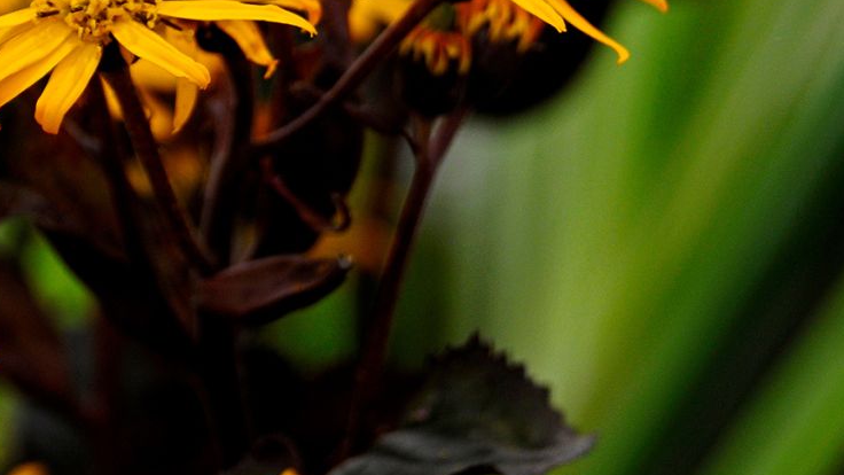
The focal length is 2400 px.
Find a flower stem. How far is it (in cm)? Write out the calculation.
Pixel: (396, 273)
Endpoints: (343, 452), (460, 103)
Size in pixels = sqrt((460 - 343)^2 + (452 - 103)^2) = 368 px
Actual size ≈ 6.1 cm
Distance from the camera = focal length * actual size / size in pixels = 2400 * 6.1 / 368 = 39.8 cm
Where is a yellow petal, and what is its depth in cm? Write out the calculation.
Pixel: (231, 12)
Endpoints: (159, 5), (313, 25)
Size in pixels = sqrt((313 - 159)^2 + (25 - 5)^2) = 155 px
Actual size ≈ 2.3 cm
Distance from the camera = focal length * actual size / size in pixels = 2400 * 2.3 / 155 = 35.6 cm
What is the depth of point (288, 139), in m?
0.392
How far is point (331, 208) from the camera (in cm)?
40.4
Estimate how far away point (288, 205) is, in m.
0.408
